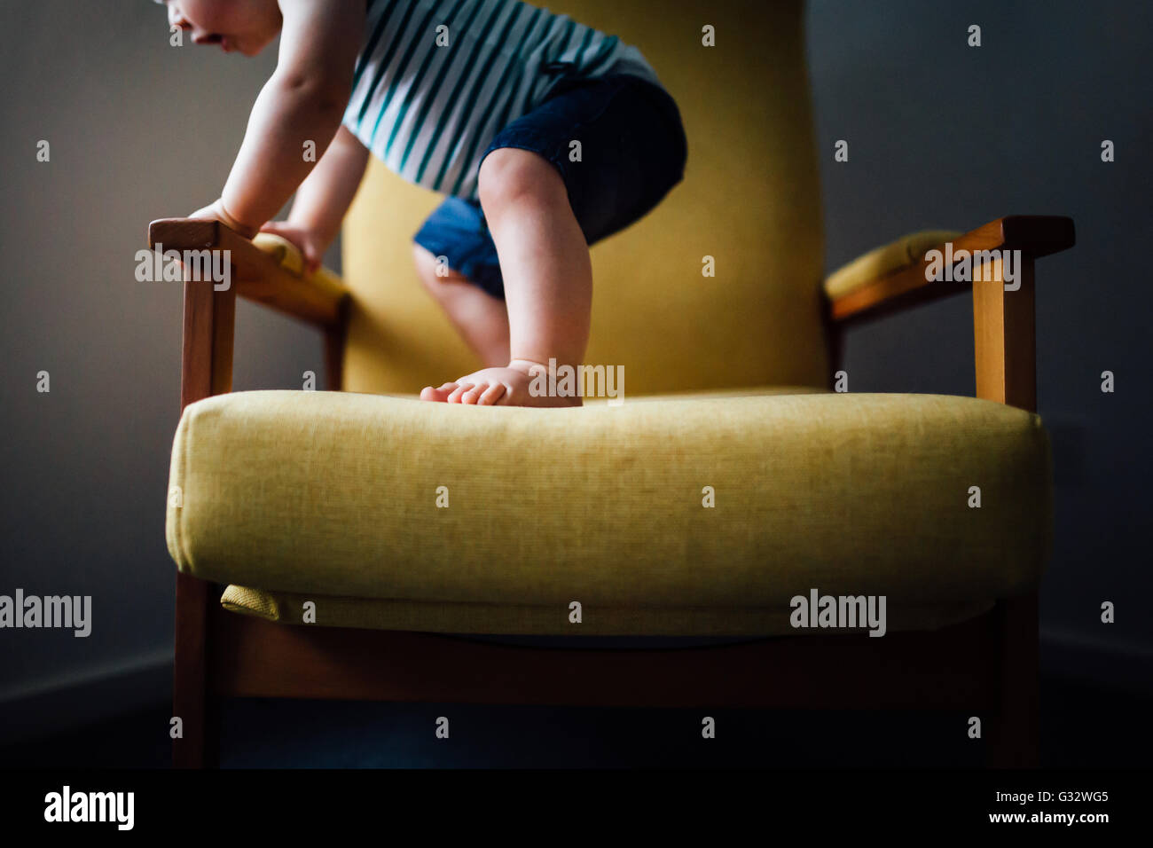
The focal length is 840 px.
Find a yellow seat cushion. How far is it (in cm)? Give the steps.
Location: (610, 502)
Endpoints: (174, 502), (1046, 502)
Apparent span = 1046 - 174 = 872 px
True span ≈ 49.6 cm
Distance = focal length × true span / apparent span = 840 × 49.6 / 872 = 47.8 cm
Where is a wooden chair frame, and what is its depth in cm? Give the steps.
Location: (612, 679)
Endpoints: (176, 576), (1034, 597)
Apparent span = √((1034 - 176)² + (597 - 576)²) = 858 px
True span ≈ 56.9 cm
Distance = focal length × true span / apparent span = 840 × 56.9 / 858 = 55.7 cm
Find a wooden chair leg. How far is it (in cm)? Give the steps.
Location: (1011, 388)
Endpoints: (1001, 261), (1018, 766)
Apparent span = √((1018 - 1001)² + (766 - 261)²) = 505 px
True span ≈ 33.3 cm
Distance = focal length × true span / apparent span = 840 × 33.3 / 505 = 55.4 cm
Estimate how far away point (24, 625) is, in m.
0.836
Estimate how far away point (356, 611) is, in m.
0.523
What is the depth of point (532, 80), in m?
0.725
